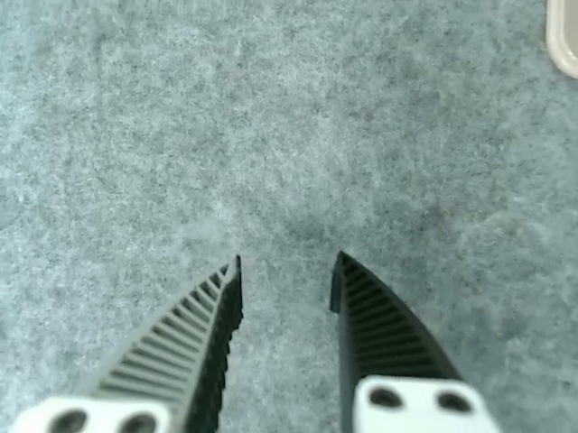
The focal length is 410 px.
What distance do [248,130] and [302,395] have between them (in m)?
0.101

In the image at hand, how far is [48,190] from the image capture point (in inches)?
5.99

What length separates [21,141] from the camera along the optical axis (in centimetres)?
15.2

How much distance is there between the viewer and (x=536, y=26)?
155mm

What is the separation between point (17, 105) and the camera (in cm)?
15.3

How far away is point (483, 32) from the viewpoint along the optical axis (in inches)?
6.11

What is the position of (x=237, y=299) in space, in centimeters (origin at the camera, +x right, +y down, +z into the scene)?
(-1.3, 2.4, 11.8)

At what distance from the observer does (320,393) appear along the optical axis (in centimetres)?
15.2

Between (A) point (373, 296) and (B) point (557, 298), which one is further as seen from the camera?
(B) point (557, 298)

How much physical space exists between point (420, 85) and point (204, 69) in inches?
3.20

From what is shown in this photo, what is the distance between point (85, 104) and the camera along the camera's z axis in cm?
15.3

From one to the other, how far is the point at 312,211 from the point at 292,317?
0.040m

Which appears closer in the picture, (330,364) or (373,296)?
(373,296)

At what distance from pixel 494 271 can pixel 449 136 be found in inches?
2.09

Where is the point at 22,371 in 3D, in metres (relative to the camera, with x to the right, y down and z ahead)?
(-0.096, 0.057, 0.151)

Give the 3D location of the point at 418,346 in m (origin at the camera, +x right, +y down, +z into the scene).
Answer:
(0.030, 0.028, 0.089)

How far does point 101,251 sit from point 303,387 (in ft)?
0.296

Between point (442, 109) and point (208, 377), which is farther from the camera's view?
point (442, 109)

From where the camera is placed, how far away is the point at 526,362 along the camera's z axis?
0.154m

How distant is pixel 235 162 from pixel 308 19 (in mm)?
61

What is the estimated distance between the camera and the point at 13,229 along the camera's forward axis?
0.152m
